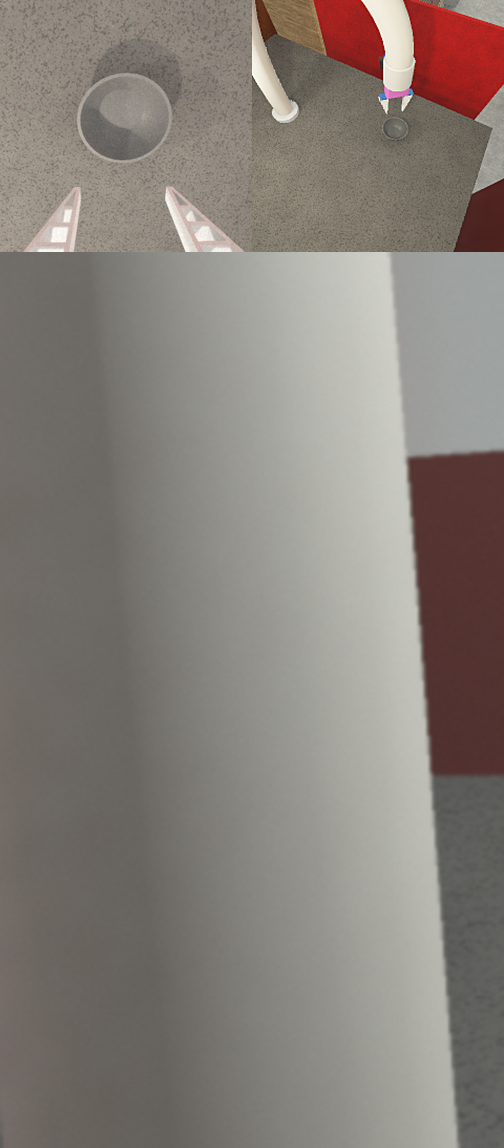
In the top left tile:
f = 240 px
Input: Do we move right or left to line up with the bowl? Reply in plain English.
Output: That's right.
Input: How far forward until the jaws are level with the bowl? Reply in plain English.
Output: Approx. 0.138 m.
